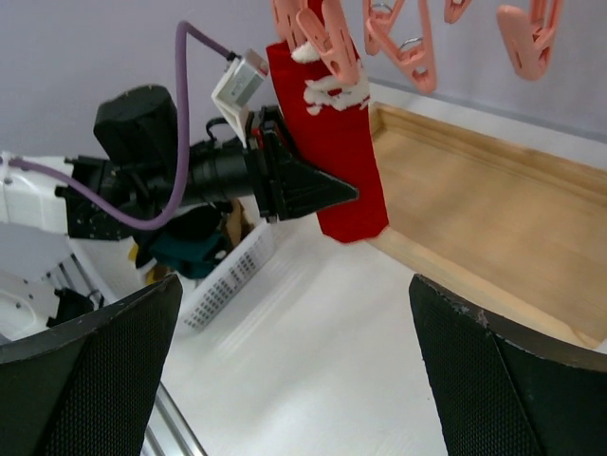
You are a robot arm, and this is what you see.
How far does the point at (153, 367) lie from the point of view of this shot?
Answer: 4.7 in
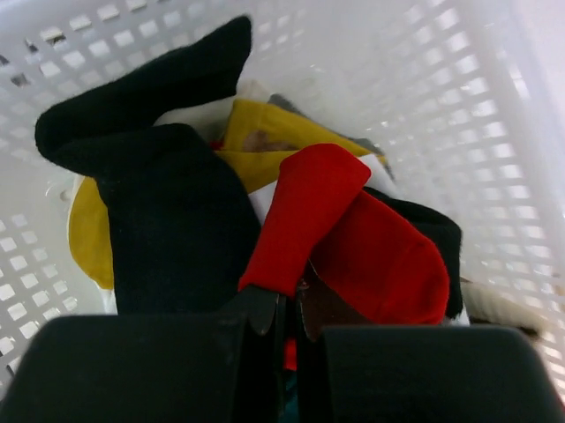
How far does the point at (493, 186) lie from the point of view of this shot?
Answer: 6.5 in
